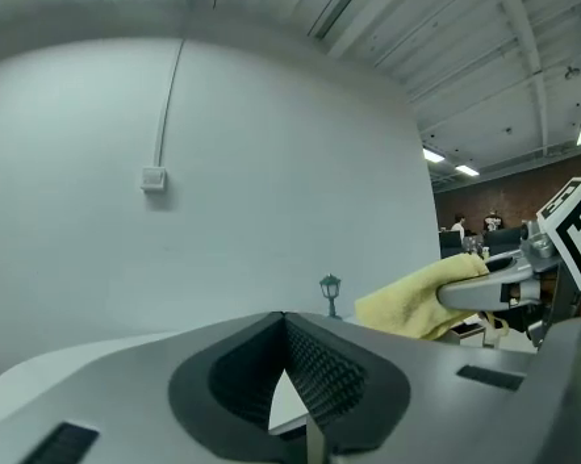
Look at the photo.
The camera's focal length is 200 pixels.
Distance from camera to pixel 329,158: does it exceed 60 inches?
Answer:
no
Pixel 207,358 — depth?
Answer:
around 2.5 inches
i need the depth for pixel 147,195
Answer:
around 25.2 inches
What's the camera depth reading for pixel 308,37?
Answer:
around 41.2 inches
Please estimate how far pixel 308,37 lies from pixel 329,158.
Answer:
around 39.6 inches
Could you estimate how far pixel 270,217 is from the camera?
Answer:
around 33.4 inches
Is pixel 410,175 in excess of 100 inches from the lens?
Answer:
no
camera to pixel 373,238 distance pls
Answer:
around 43.8 inches
